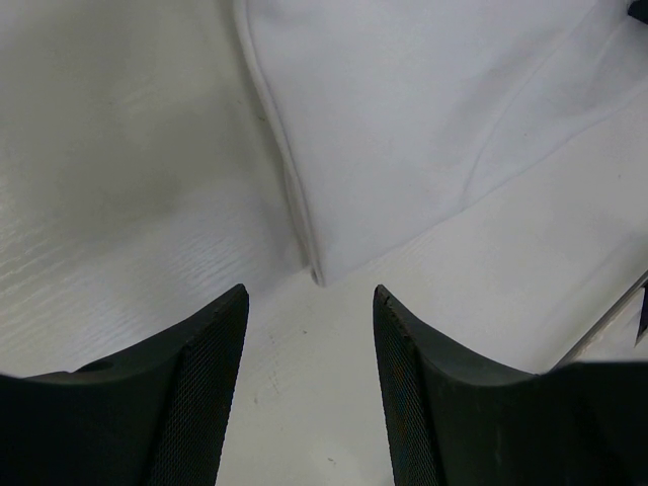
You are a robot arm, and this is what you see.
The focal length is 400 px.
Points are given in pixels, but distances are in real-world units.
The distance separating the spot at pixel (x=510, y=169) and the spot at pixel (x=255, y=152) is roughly 19.4 centimeters.
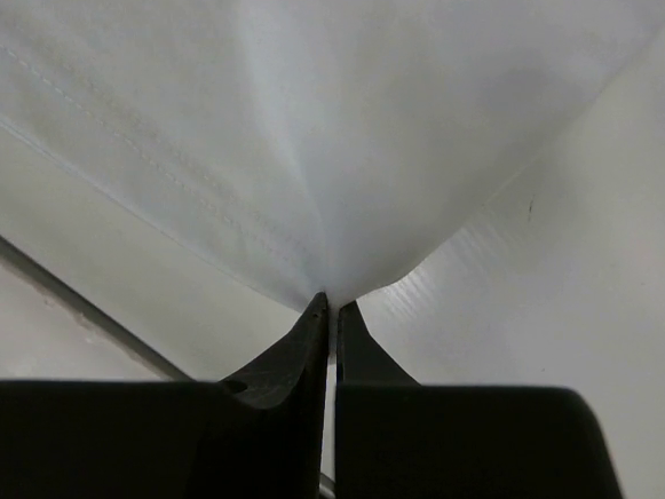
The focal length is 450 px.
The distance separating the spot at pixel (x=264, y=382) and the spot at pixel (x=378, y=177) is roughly 15.4 centimeters.
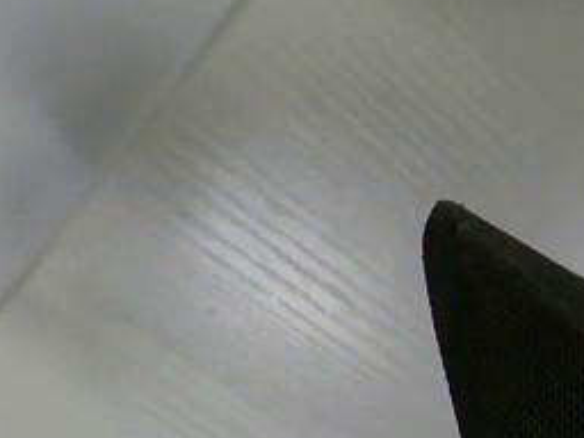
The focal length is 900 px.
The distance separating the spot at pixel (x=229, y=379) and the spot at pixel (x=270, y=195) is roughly 5.4 centimeters.
